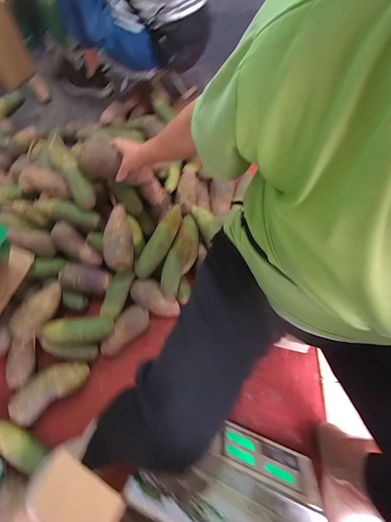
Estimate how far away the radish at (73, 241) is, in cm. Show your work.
Endpoints: (55, 222), (97, 266)
Real size ≈ 17.4 cm
Apparent size = √((97 - 55)² + (266 - 222)²) = 61 px
Focal length ≈ 250 px
Distance from the camera = focal length · real size / apparent size = 250 · 17.4 / 61 = 71.3 cm
